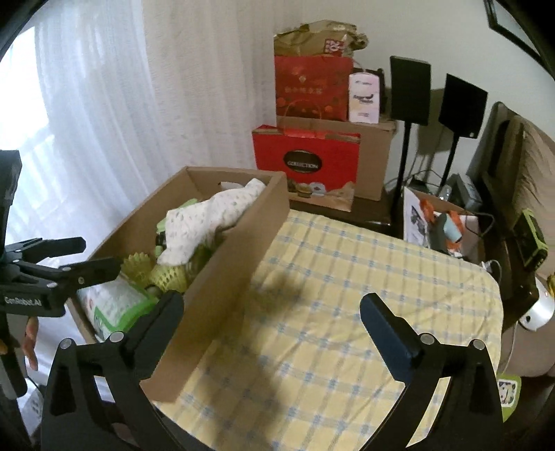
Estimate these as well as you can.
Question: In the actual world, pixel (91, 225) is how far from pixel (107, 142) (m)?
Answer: 0.189 m

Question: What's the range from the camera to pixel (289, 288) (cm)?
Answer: 28.7 cm

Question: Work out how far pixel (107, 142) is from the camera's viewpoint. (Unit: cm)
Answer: 29.1 cm

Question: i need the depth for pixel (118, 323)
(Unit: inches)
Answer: 6.1 in

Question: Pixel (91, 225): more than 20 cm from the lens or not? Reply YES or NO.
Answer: YES

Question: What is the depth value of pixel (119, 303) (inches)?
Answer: 6.8 in

